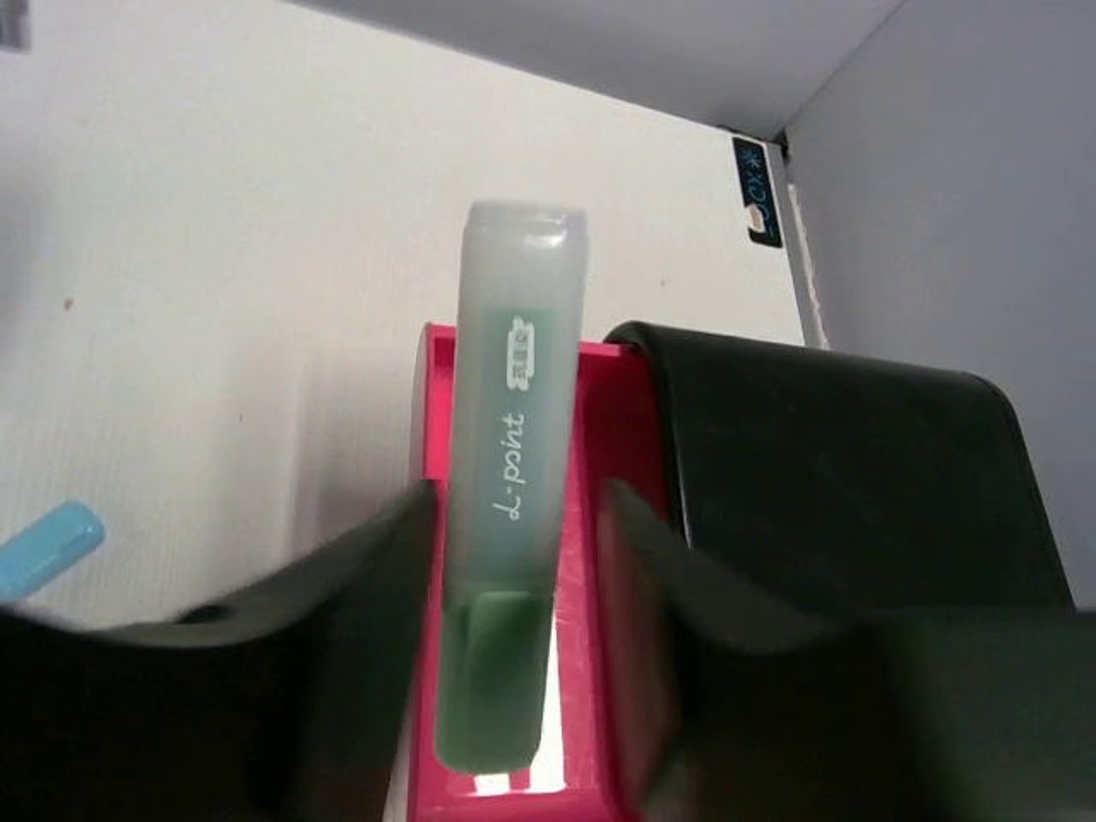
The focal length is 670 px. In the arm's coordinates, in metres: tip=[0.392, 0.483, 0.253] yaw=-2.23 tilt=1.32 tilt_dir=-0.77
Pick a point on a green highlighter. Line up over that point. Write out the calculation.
Green highlighter: at (511, 514)
Where the gripper would land: (520, 495)
Offset right in the image: about -0.009 m
Offset up in the image: about -0.010 m
Image right, in the arm's axes = (cos(yaw), sin(yaw)) = (cos(-2.23), sin(-2.23)) = (-0.612, -0.790)
Image up, in the arm's axes = (-sin(yaw), cos(yaw)) = (0.790, -0.612)
Move = offset right * image right + offset up * image up = -0.009 * (-0.612, -0.790) + (-0.010) * (0.790, -0.612) = (-0.002, 0.013) m
Target = tip + move = (0.392, 0.483) + (-0.002, 0.013) = (0.390, 0.496) m
Distance to move = sqrt((-0.002)^2 + 0.013^2) = 0.013 m
Lined up before moving (within 0.02 m)? 0.013 < 0.02, so yes
